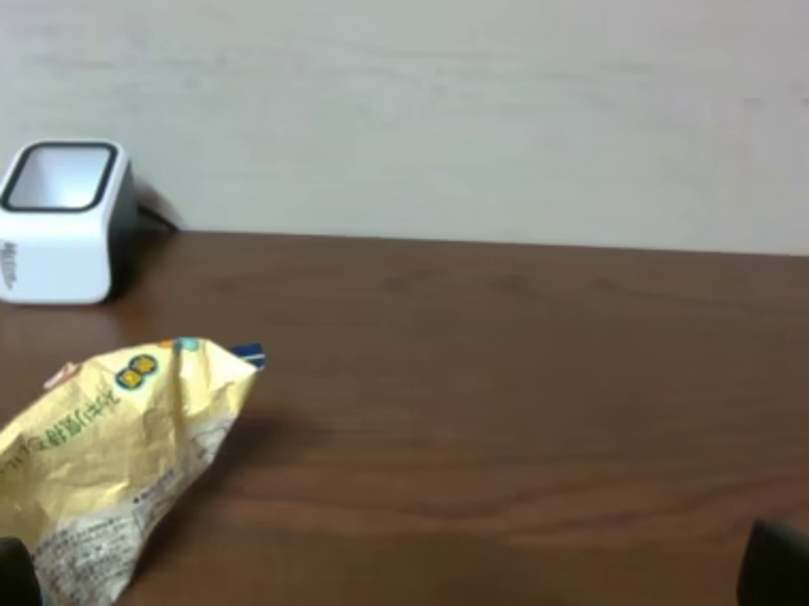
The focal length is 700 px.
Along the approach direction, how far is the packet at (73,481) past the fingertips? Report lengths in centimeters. 14.1
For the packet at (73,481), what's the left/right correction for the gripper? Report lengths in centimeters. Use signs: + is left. 11.4
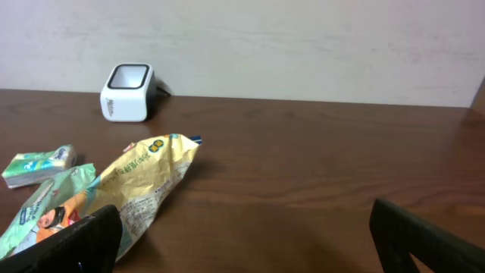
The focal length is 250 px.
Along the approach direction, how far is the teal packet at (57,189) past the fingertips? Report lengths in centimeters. 15.0
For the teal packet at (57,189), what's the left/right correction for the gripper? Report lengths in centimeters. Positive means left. 20.5
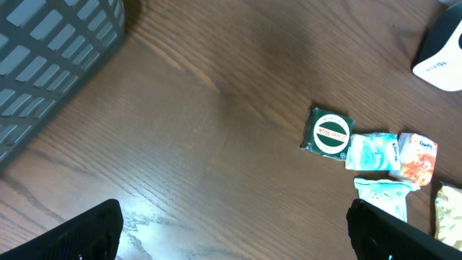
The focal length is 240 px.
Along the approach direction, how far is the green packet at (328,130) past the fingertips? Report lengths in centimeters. 22.6
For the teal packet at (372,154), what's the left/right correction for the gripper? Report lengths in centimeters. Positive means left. -20.0
